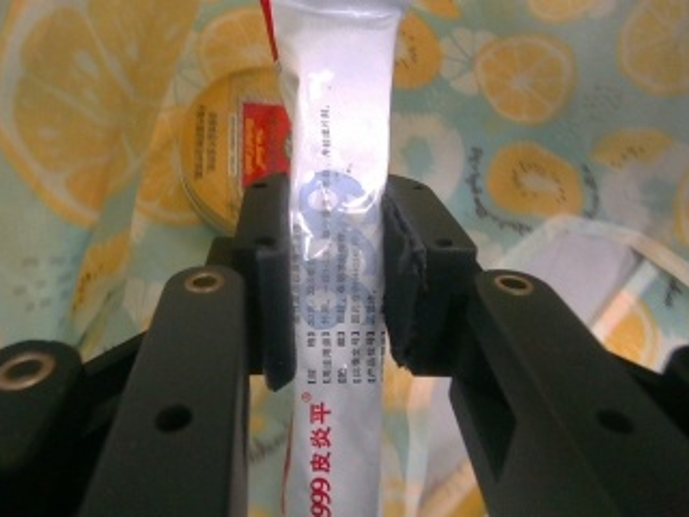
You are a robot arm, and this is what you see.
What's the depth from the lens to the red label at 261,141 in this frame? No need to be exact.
17 cm.

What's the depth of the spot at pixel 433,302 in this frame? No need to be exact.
8 cm.

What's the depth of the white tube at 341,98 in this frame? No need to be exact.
9 cm.

